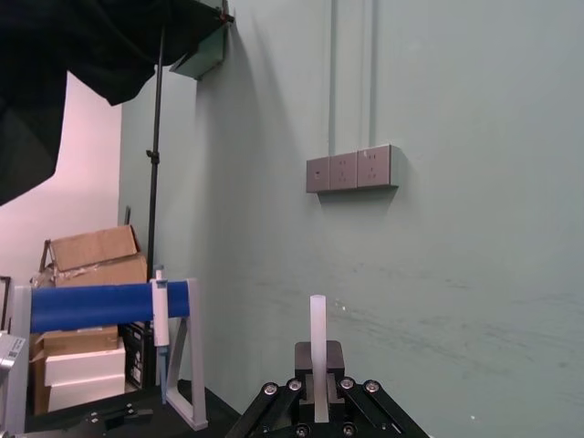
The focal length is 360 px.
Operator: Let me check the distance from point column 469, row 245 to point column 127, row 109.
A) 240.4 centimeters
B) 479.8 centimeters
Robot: A
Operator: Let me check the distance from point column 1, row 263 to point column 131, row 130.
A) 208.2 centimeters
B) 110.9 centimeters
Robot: B
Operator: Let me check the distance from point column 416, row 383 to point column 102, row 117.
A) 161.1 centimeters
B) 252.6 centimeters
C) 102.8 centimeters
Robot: B
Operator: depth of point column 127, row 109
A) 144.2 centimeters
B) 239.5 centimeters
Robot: B
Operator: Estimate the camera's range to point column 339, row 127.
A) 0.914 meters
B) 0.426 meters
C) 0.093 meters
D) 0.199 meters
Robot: A
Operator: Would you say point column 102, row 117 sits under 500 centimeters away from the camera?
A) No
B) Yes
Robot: B
